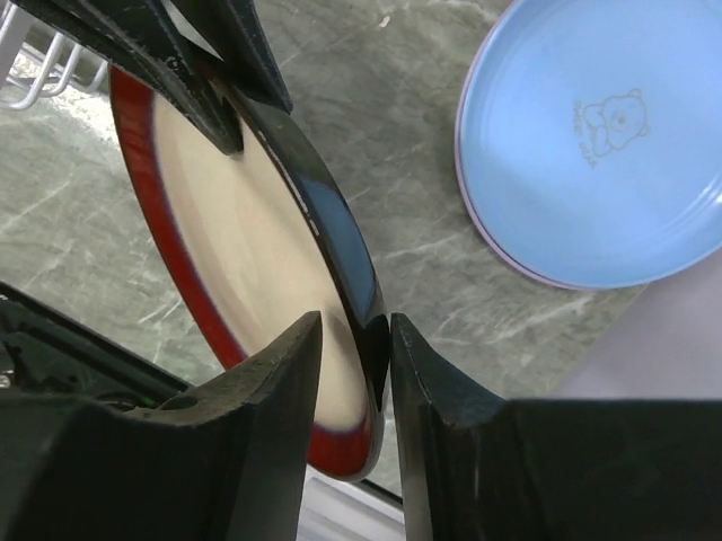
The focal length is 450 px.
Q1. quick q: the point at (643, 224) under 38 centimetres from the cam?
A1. yes

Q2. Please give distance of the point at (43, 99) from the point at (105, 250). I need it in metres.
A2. around 0.097 metres

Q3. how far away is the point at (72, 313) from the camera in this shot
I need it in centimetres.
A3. around 30.6 centimetres

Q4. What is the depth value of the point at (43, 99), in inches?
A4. around 10.4 inches

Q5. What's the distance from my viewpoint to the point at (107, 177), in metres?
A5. around 0.280 metres

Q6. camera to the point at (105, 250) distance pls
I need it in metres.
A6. around 0.294 metres

